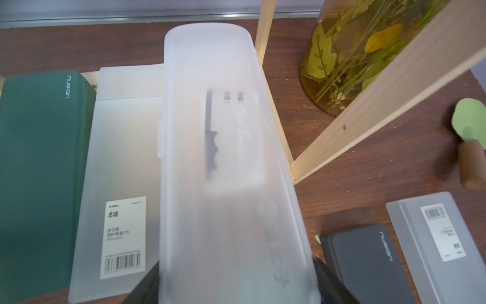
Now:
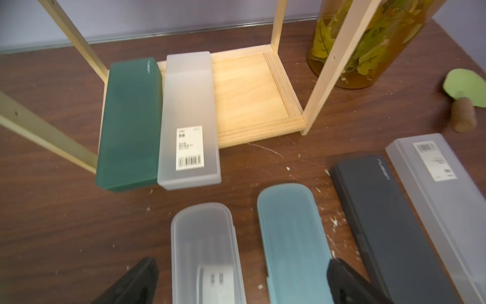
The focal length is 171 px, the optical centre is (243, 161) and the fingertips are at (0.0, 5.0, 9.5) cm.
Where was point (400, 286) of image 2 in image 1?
out of view
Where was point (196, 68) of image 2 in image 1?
[144, 93]
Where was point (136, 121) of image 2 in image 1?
[40, 188]
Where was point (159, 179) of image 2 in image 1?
[71, 295]
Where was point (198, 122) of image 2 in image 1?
[140, 190]
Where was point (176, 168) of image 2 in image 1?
[101, 274]
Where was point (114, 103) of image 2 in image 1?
[6, 151]
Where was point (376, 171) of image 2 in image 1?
[378, 249]
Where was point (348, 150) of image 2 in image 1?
[344, 207]
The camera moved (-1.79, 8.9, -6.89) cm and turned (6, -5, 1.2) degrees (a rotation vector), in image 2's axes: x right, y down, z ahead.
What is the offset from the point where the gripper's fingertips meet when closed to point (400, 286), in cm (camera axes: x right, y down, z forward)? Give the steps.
In image 1: out of view, so can't triangulate
Depth by eye: about 17.8 cm
Right of the camera: about 16.6 cm
Down from the camera: about 12.3 cm
Offset = (right, down, depth) - fingertips = (16.6, 12.3, 17.8) - (0.0, 5.0, 9.5) = (16.6, 7.3, 8.3) cm
Is that point where the fingertips would close? no
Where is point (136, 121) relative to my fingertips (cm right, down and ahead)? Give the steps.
In image 1: (40, 188)
Lens distortion: small
Corrected for the turn = (40, 188) rotated by (-6, 5, -1.2) degrees = (70, 207)
Parallax in y = 207 - 121 = 86 px
Pixels from centre = 207 - 161 = 46 px
Depth = (focal length * move down - pixels from centre * move ahead) / parallax = (171 * 8.9 - 46 * (-6.89)) / 86 = (1521.9 - (-316.94)) / 86 = 1838.84 / 86 = 21.4 cm
Right of the camera: about -13.4 cm
Down from the camera: about -4.6 cm
Offset = (right, down, depth) - fingertips = (-13.4, -4.6, 21.4) - (0.0, 5.0, 9.5) = (-13.4, -9.6, 11.9) cm
Is that point where the fingertips would close? no
